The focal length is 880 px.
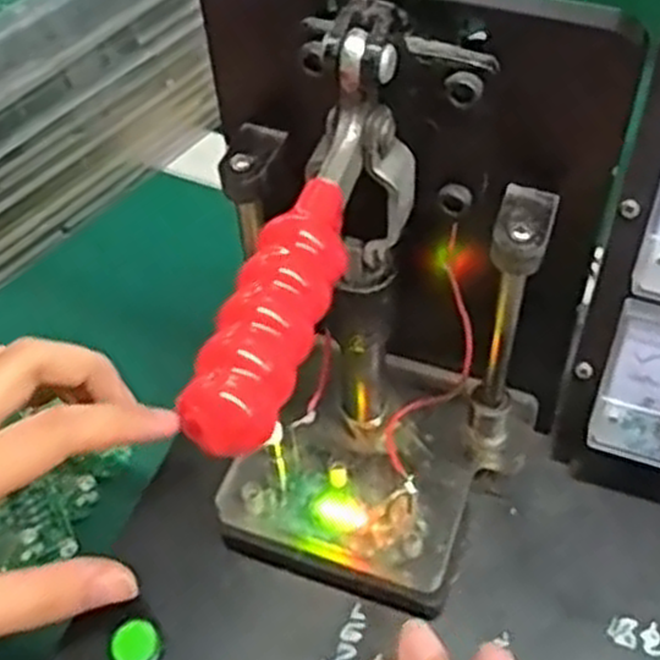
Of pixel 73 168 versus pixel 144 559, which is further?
pixel 73 168

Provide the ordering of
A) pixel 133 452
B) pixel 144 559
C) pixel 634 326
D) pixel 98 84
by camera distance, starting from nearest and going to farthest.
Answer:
pixel 634 326, pixel 144 559, pixel 133 452, pixel 98 84

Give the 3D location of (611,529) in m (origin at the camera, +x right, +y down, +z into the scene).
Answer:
(0.105, 0.073, 0.331)

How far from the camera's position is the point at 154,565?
13.00 inches

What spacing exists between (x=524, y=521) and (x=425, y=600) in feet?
0.187

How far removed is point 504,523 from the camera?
333mm

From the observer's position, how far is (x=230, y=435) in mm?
170

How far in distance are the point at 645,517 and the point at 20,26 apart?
0.351 metres

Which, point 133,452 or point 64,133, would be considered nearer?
point 133,452

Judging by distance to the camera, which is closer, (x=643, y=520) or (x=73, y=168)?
(x=643, y=520)

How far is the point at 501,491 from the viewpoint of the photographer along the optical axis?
1.112 feet

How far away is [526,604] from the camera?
31.6 cm

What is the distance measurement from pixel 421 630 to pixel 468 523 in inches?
2.26

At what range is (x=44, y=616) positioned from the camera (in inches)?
11.90

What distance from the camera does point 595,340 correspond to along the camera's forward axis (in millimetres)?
308

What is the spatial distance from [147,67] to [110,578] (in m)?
0.289

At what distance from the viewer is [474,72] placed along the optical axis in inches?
8.65

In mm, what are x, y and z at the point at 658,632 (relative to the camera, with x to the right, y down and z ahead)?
(112, 101, 307)

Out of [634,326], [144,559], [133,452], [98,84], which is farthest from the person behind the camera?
[98,84]

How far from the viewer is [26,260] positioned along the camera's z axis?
487 millimetres

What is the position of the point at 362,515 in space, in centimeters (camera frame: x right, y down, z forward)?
(1.2, 6.3, 31.8)

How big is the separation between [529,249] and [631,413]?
3.78 inches

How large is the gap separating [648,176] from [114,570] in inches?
8.46
